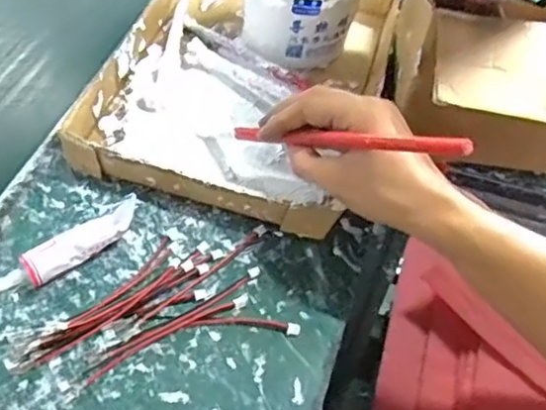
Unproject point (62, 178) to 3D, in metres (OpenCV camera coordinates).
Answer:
(-0.175, -0.022, 0.486)

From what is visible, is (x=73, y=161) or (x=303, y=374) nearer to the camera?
(x=303, y=374)

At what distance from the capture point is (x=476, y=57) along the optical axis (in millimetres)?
400

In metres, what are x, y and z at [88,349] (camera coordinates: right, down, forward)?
(-0.125, 0.098, 0.397)

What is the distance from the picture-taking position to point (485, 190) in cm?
53.2

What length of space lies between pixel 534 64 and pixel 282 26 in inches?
9.02

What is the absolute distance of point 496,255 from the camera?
1.198 feet

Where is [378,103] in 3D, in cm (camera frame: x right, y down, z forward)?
(6.6, -6.4, 38.6)

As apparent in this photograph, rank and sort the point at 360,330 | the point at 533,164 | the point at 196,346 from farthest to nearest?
the point at 360,330, the point at 533,164, the point at 196,346

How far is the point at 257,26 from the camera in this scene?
56.5 cm

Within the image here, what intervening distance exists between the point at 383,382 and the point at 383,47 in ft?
1.751

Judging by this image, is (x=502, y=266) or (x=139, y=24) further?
(x=139, y=24)

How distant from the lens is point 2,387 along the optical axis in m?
0.377

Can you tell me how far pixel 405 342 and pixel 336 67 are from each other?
1.637 ft

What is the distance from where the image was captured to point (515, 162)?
1.689ft

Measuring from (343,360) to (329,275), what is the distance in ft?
2.388

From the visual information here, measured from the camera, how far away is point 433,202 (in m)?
0.374

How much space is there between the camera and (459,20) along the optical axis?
1.334 ft

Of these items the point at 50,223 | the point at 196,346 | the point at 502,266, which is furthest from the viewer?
the point at 50,223

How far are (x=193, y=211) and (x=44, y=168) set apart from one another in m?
0.135

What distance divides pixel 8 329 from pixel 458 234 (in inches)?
11.92

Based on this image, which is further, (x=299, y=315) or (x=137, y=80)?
(x=137, y=80)

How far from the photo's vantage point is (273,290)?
17.11 inches
